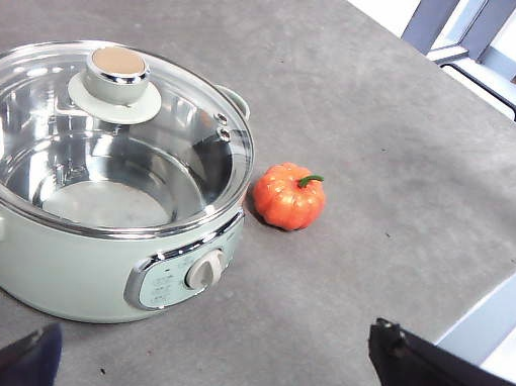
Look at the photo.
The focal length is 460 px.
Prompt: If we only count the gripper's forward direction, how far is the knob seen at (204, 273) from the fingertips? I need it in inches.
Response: It's 8.9 in.

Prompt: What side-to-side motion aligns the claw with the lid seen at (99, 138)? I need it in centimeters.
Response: My estimate is 12.4 cm left.

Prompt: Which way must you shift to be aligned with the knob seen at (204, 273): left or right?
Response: I'd say left.

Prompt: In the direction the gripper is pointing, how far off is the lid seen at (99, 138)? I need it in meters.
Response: The lid seen at (99, 138) is 0.376 m ahead.

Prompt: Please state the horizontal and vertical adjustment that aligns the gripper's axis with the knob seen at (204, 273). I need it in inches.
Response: Shift 0.4 in left and 3.3 in down.

